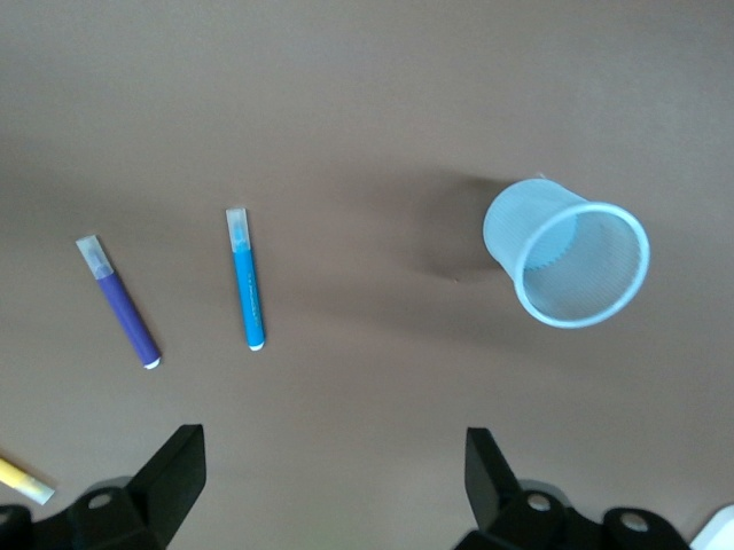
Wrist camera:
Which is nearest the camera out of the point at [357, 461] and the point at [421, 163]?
point at [421, 163]

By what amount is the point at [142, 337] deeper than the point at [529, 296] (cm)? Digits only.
6.8

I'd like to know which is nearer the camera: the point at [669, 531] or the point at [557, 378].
point at [669, 531]

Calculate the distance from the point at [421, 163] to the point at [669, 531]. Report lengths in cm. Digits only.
30.4

